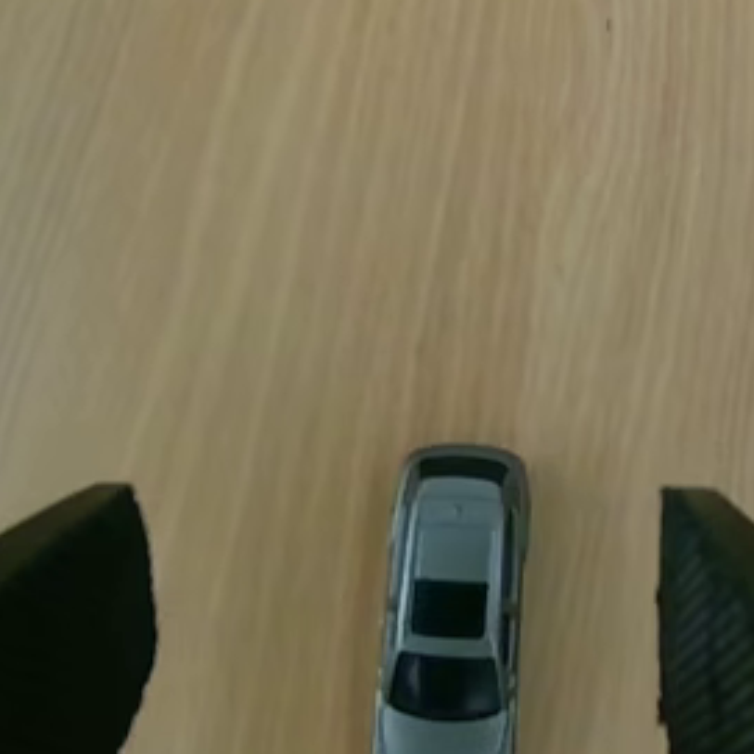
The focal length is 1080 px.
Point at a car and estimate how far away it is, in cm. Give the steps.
Pixel: (452, 663)
Opposite edges: (385, 627), (518, 636)
Size in the image = sqrt((518 - 385)^2 + (636 - 627)^2) = 133 px
Physical size ≈ 2.4 cm
Depth = focal length * physical size / size in the image = 1080 * 2.4 / 133 = 19.5 cm
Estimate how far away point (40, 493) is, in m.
0.219
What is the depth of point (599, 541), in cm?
22.3
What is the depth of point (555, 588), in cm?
21.9
